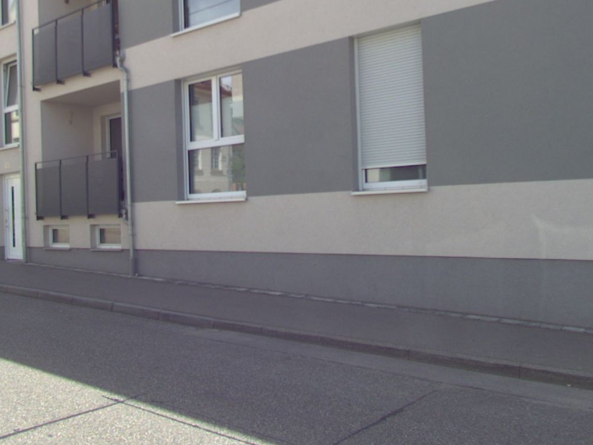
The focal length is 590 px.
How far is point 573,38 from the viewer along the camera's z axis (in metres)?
6.88

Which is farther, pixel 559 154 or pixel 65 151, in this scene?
pixel 65 151

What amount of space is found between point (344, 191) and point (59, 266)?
7.00m

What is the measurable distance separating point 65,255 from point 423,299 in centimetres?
772

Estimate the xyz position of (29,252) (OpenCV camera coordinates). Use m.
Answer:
(-6.13, 0.68, 12.74)

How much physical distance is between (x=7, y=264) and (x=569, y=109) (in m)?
11.8

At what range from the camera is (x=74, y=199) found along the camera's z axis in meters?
11.5

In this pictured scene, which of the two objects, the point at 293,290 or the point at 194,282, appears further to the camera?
the point at 194,282

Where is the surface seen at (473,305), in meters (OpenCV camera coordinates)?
(2.09, 0.97, 7.59)

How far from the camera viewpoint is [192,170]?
10.4 metres

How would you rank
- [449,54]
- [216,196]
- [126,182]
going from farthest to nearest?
[126,182] > [216,196] > [449,54]

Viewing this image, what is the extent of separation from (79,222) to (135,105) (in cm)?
284

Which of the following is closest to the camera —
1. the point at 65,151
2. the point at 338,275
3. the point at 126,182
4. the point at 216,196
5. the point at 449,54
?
the point at 449,54

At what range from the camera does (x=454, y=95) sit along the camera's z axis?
7.57 m

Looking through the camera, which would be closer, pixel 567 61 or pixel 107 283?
pixel 567 61

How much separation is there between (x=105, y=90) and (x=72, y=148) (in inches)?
83.2

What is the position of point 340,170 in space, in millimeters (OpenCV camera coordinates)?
(596, -706, 8429)

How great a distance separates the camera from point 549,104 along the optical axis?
7.01 metres

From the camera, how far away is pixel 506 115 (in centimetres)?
727

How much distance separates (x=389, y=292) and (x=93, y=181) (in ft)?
20.5

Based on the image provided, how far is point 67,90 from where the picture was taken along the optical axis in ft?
38.7

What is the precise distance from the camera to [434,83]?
25.2 feet

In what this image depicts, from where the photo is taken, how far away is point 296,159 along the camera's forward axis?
346 inches
